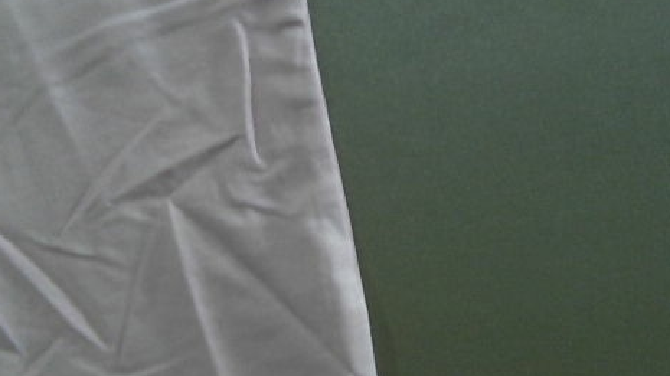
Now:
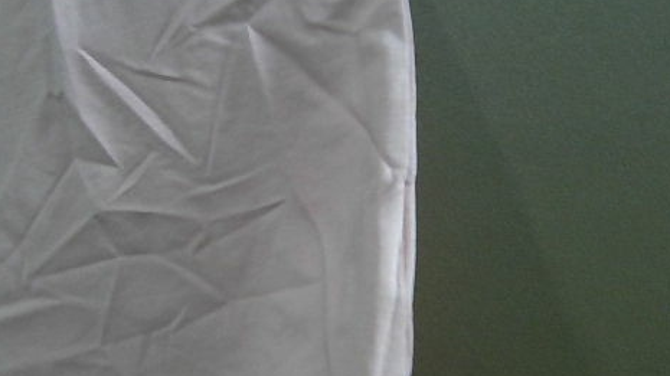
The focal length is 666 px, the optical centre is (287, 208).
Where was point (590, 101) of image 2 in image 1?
[530, 292]
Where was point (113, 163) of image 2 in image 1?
[14, 349]
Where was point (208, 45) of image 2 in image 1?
[125, 221]
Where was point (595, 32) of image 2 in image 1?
[534, 219]
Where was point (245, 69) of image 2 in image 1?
[165, 248]
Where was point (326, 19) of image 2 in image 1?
[254, 198]
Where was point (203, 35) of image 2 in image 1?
[120, 210]
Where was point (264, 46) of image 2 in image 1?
[186, 224]
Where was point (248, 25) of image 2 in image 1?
[169, 200]
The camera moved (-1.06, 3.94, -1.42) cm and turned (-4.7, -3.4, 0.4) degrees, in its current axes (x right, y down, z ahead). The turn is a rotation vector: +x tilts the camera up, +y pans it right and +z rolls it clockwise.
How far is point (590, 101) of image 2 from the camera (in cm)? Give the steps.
In image 1: (530, 292)
Lens distortion: small
Corrected for the turn = (530, 292) rotated by (4.7, 3.4, -0.4) degrees = (574, 236)
Shift in y = 236 − 101 = 135 px
Pixels from centre = 236 − 208 = 28 px
Depth = (focal length × move down − pixels from centre × move ahead) ÷ shift = (666 × 3.94 − 28 × (-1.42)) ÷ 135 = (2624.04 − (-39.76)) ÷ 135 = 2663.8 ÷ 135 = 19.7 cm
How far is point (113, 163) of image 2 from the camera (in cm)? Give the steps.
In image 1: (14, 349)
Lens distortion: small
Corrected for the turn = (14, 349) rotated by (4.7, 3.4, -0.4) degrees = (63, 292)
Shift in y = 292 − 163 = 129 px
Pixels from centre = 292 − 208 = 84 px
Depth = (focal length × move down − pixels from centre × move ahead) ÷ shift = (666 × 3.94 − 84 × (-1.42)) ÷ 129 = (2624.04 − (-119.28)) ÷ 129 = 2743.32 ÷ 129 = 21.3 cm
